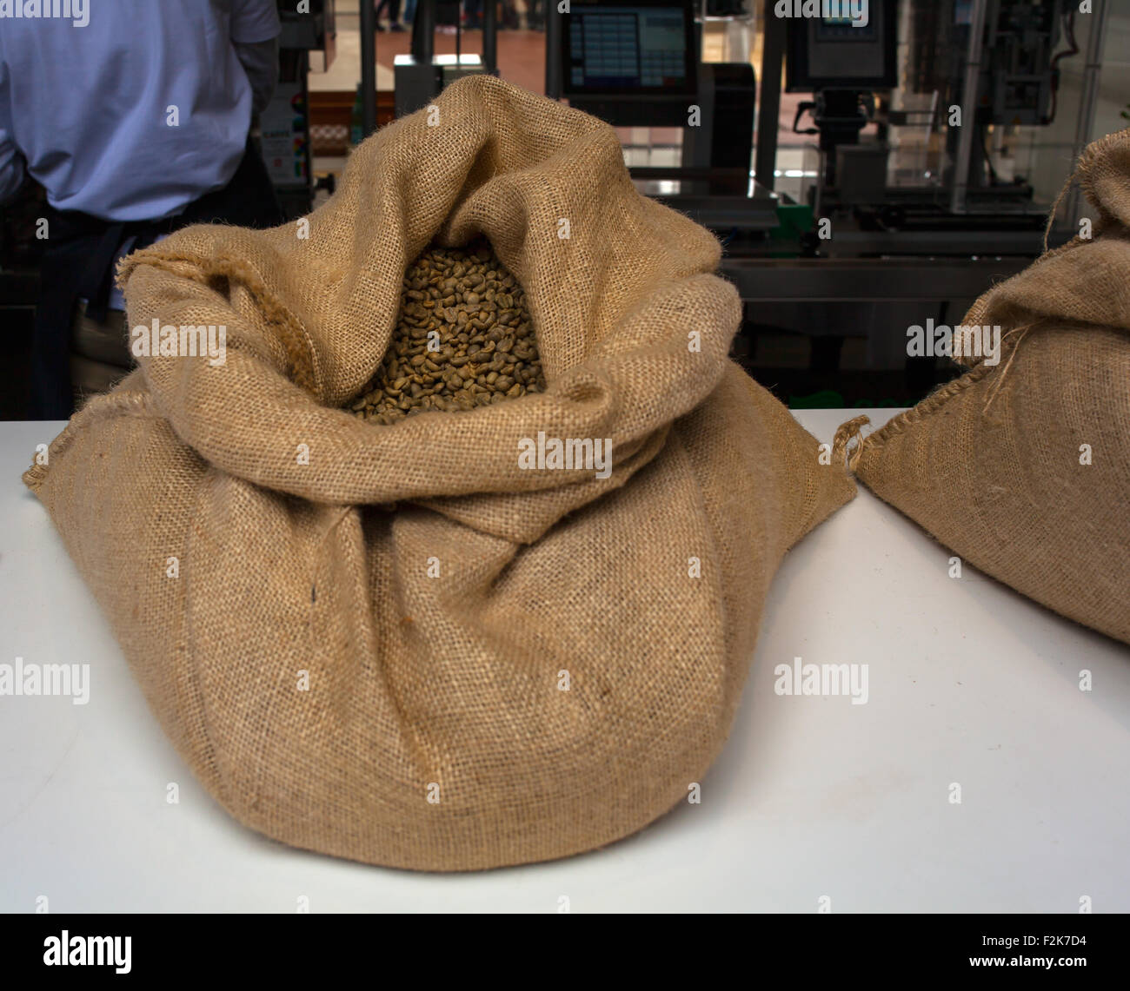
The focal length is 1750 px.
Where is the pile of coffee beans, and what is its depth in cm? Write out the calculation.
Location: (455, 340)
Edges: (391, 421), (507, 272)
Size in the image = √((507 - 391)² + (421 - 272)²) = 189 px
Physical size ≈ 15.2 cm
Distance from the camera = focal length · physical size / size in the image = 1750 · 15.2 / 189 = 140.7 cm
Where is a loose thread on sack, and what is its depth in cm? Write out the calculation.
Location: (1008, 362)
Edges: (982, 415), (1025, 324)
Size in the image = √((1025 - 982)² + (415 - 324)²) = 101 px
Physical size ≈ 8.4 cm
Distance from the camera = focal length · physical size / size in the image = 1750 · 8.4 / 101 = 145.5 cm
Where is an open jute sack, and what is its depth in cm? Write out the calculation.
Location: (432, 523)
Edges: (308, 844), (595, 122)
Size in the image = √((595 - 308)² + (844 - 122)²) = 777 px
Physical size ≈ 54.4 cm
Distance from the camera = focal length · physical size / size in the image = 1750 · 54.4 / 777 = 122.5 cm
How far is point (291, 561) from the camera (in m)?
1.209
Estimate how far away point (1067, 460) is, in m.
1.381
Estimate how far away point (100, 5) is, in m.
1.698
